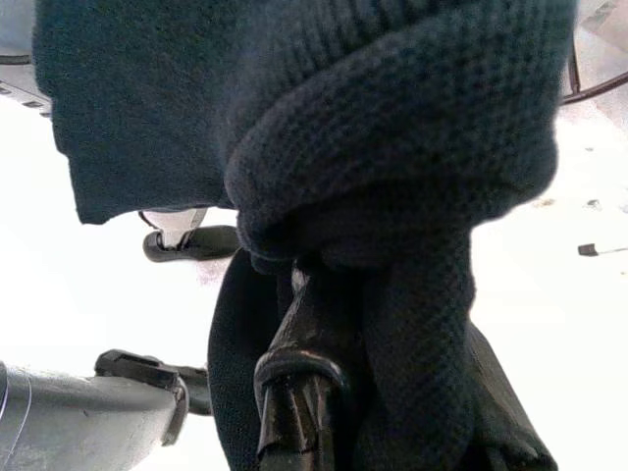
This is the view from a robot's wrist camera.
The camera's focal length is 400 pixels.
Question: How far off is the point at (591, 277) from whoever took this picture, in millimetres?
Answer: 772 millimetres.

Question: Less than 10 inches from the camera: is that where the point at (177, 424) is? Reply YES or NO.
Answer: NO.

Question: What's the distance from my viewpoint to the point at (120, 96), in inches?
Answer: 3.9 inches.

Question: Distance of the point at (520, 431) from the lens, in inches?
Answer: 2.2 inches.

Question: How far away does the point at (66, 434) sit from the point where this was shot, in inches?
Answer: 10.2 inches.

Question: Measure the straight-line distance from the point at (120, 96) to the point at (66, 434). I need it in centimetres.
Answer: 26.0 centimetres.

